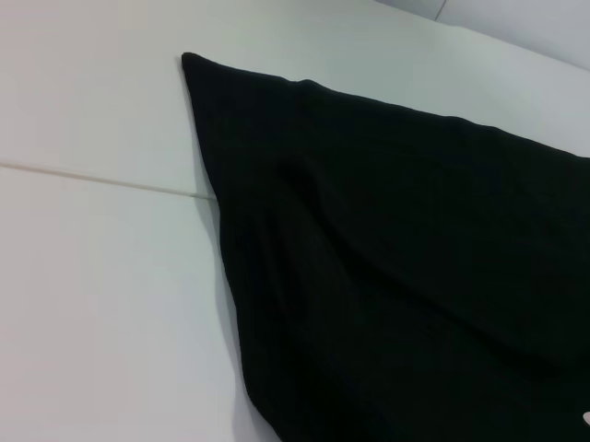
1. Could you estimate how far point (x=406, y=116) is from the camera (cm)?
52.7
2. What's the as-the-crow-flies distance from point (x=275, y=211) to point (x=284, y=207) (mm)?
7
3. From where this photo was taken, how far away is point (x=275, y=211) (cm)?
33.4
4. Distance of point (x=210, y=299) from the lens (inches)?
10.6
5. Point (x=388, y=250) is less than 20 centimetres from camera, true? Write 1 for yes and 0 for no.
0
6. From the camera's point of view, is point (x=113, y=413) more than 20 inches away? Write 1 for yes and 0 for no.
0
